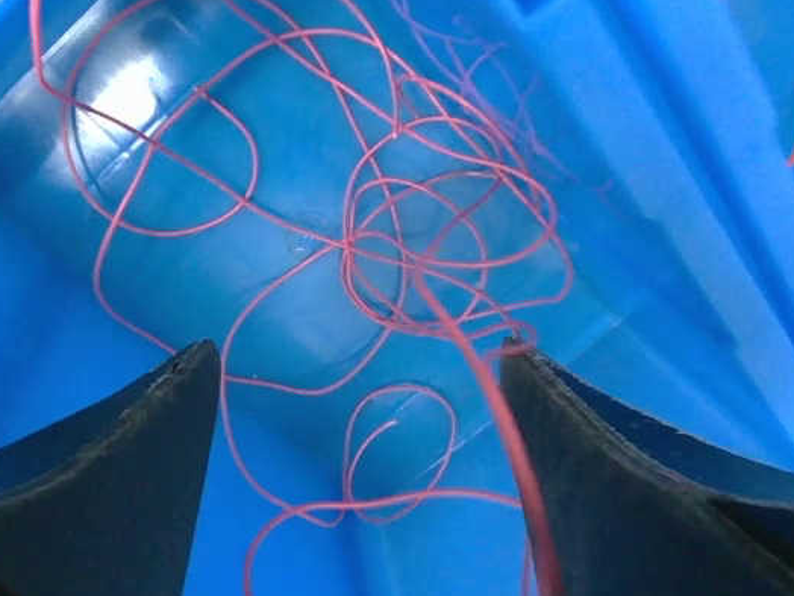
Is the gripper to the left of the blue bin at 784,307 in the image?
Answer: Yes.
